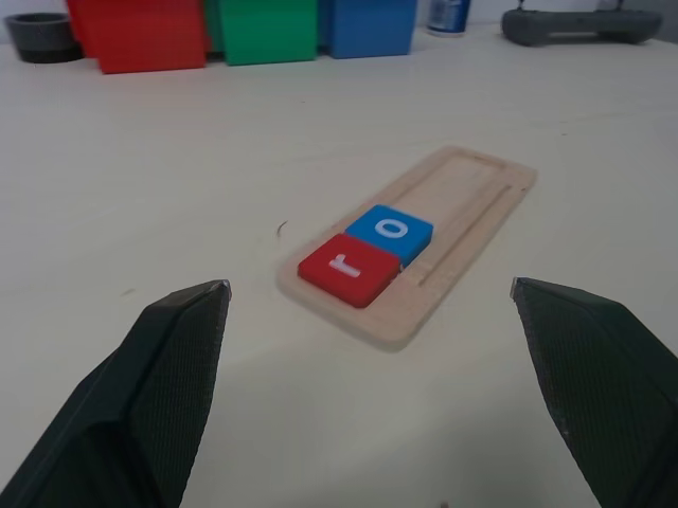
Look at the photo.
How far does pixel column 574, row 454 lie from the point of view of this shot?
7.7 centimetres

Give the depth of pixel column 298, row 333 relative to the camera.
15.3 centimetres

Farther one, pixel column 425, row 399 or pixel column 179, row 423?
pixel column 425, row 399

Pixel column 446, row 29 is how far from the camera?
59.5 centimetres

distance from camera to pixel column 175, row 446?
7.0 centimetres

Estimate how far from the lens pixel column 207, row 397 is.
8.7 centimetres

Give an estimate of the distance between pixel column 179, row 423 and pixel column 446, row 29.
66.2 centimetres

